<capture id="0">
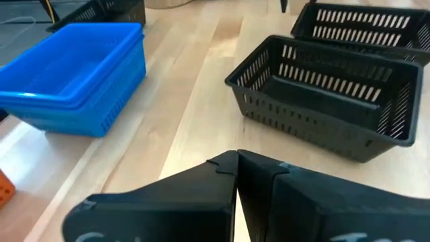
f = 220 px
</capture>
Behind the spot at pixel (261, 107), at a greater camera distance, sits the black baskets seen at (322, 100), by 4.3 cm.
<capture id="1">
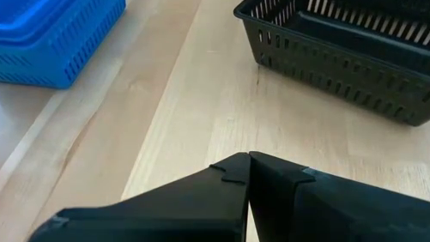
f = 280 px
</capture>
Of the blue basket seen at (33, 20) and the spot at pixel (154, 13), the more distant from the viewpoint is the spot at pixel (154, 13).
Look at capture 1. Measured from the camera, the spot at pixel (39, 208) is 18.2 cm away.
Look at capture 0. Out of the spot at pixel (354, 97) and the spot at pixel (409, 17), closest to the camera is the spot at pixel (354, 97).
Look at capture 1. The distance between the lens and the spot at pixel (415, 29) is 23.9 cm.
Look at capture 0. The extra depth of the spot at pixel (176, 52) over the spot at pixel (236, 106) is 11.0 cm.
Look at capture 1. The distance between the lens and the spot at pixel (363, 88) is 19.5 cm.
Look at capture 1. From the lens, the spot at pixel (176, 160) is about 19.6 cm away.
